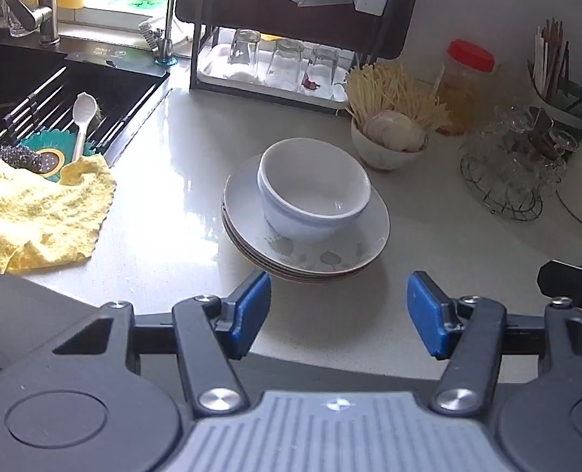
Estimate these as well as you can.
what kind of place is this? it's a kitchen, with things sitting on a light grey counter next to a sink.
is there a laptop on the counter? no, there isn't one.
Now find how far the point at (x=273, y=138) is from the plates at (x=306, y=250). 234 millimeters
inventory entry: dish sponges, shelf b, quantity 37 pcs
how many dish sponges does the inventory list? the inventory lists 37 pcs of dish sponges.
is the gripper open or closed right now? the gripper is open, with its fingers spread wide apart.
